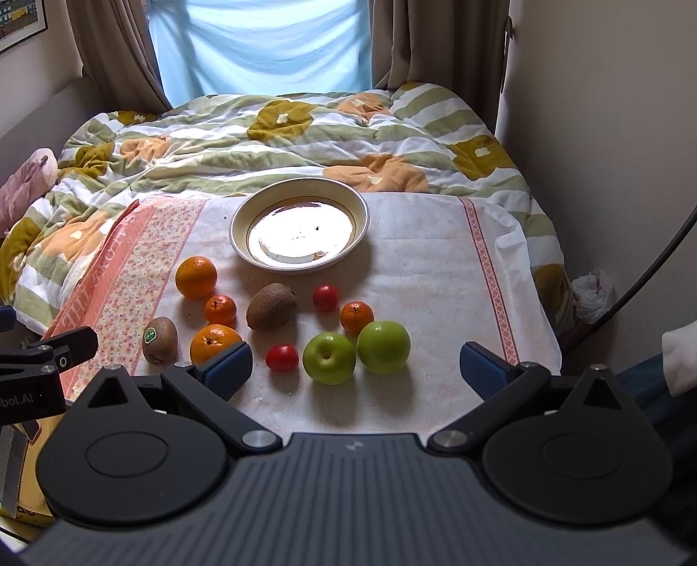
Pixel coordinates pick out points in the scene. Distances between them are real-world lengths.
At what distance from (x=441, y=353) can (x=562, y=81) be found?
1.035 metres

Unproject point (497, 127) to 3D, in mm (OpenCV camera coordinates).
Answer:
(700, -684, 1354)

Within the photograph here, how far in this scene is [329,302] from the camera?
1.233 ft

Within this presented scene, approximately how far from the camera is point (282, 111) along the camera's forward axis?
107.3 cm

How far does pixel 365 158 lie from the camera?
0.926m

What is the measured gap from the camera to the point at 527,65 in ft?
3.180

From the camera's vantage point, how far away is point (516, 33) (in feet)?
3.189

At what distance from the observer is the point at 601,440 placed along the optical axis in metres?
0.045

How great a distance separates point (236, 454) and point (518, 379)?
7.5 centimetres

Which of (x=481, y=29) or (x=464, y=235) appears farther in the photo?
(x=481, y=29)

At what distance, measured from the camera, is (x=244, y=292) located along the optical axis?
0.409 metres

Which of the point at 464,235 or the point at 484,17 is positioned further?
the point at 484,17

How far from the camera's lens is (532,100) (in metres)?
1.002

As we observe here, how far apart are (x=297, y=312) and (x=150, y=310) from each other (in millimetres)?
216

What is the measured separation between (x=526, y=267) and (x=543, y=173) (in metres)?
0.879

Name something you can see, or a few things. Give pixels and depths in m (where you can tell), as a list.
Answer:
- empty yellow duck bowl (237, 230): 0.450 m
- black cable (631, 287)
- wall (610, 130): 0.616 m
- white cloth (427, 278): 0.419 m
- plastic bag (592, 296): 0.696 m

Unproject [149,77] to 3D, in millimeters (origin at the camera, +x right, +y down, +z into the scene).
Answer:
(-1059, -1002, 1224)

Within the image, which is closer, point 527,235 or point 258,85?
point 527,235
